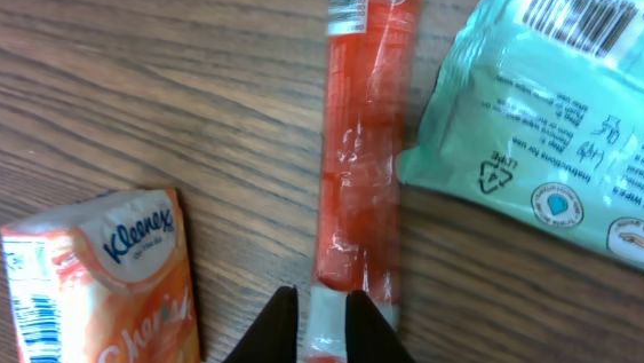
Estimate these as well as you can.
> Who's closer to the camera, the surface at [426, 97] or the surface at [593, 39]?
the surface at [593, 39]
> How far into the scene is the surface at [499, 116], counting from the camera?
10.0 centimetres
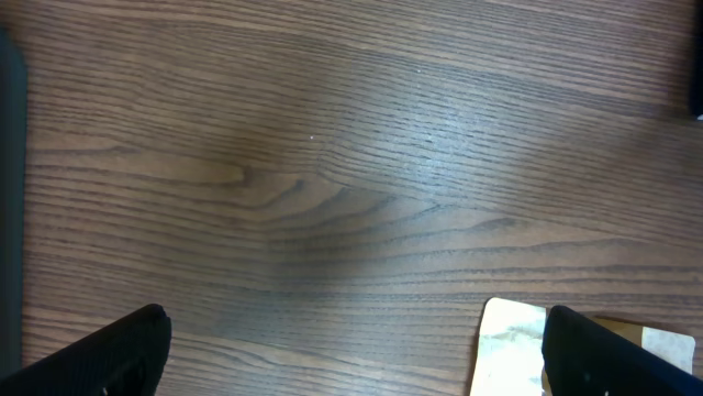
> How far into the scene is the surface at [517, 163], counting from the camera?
23.8 centimetres
